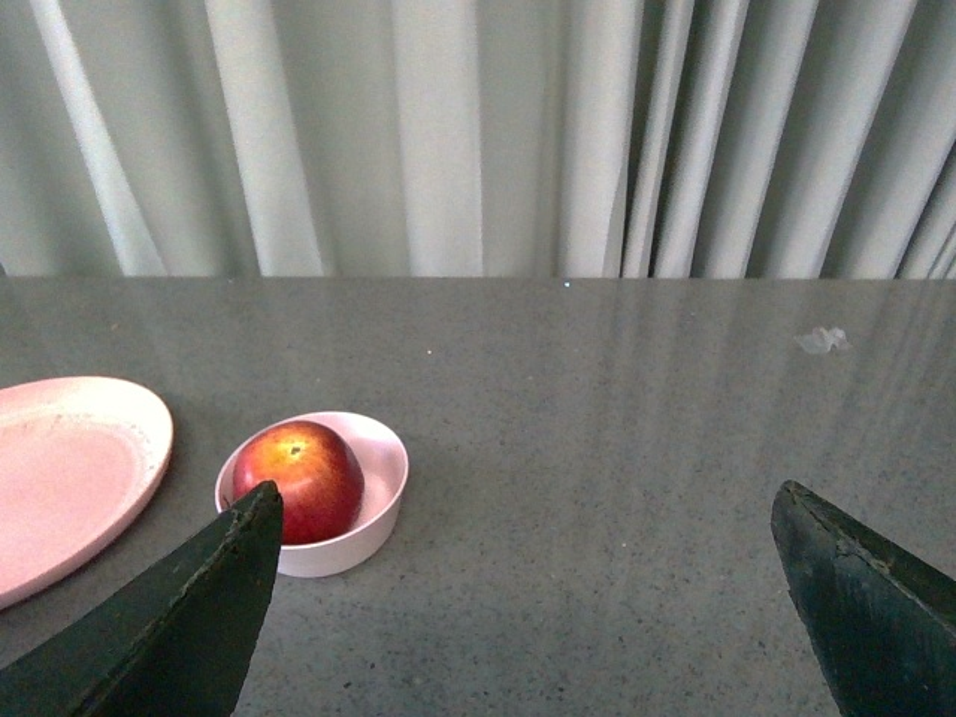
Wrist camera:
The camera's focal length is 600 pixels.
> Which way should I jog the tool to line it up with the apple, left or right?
Left, no doubt.
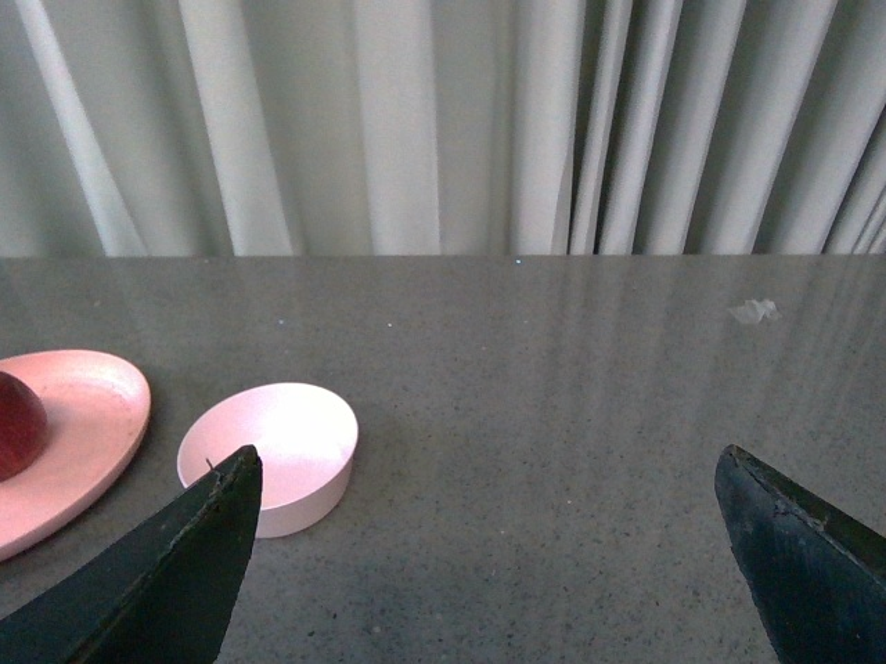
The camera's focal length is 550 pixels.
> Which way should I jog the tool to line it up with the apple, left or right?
Left, no doubt.
